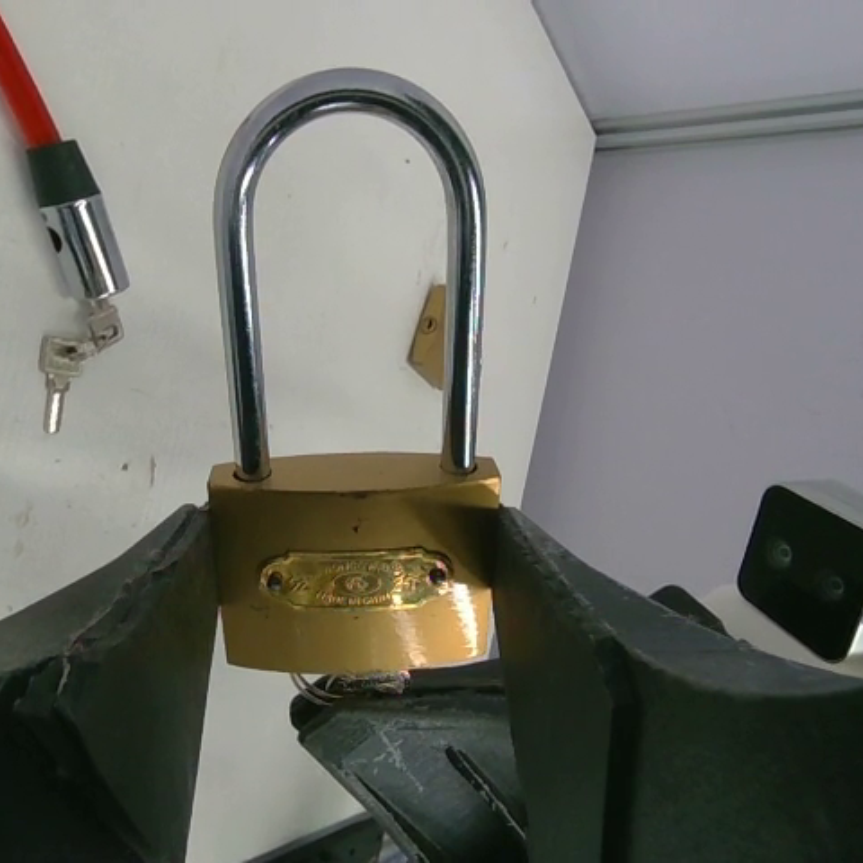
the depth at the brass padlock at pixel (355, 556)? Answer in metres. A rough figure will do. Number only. 0.14
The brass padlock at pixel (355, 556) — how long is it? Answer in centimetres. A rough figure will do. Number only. 11
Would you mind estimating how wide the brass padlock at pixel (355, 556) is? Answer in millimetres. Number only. 45
